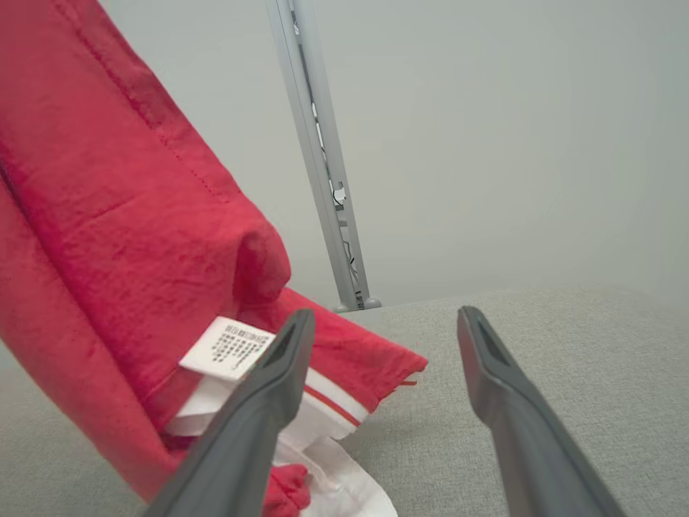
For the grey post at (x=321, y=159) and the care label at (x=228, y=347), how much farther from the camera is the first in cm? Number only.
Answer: 53
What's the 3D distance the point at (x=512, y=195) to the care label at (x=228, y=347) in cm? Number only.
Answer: 67
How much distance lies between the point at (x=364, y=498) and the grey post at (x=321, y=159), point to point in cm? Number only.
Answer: 59
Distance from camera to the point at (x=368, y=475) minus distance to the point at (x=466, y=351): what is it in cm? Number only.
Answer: 14
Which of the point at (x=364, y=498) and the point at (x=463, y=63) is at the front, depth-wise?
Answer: point at (x=364, y=498)
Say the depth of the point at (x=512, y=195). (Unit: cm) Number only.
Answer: 68
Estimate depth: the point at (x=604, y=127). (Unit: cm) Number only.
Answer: 61
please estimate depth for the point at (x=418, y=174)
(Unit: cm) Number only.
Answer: 69
